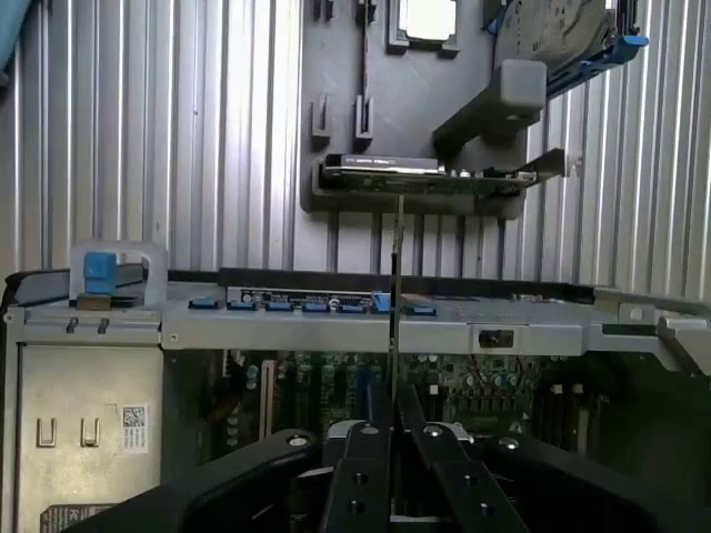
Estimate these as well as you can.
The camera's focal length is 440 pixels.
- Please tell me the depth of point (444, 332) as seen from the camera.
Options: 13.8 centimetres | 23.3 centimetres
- 23.3 centimetres
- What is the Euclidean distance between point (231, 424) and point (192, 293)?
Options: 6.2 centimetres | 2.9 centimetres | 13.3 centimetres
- 13.3 centimetres
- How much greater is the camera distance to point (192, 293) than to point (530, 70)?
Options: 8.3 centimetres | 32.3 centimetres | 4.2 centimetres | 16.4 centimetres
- 4.2 centimetres
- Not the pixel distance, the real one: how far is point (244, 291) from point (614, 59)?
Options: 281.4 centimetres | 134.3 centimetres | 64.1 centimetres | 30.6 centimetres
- 30.6 centimetres
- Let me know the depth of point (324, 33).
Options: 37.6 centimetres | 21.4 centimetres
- 37.6 centimetres
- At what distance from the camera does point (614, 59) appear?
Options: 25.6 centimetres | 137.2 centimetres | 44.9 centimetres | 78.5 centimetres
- 25.6 centimetres
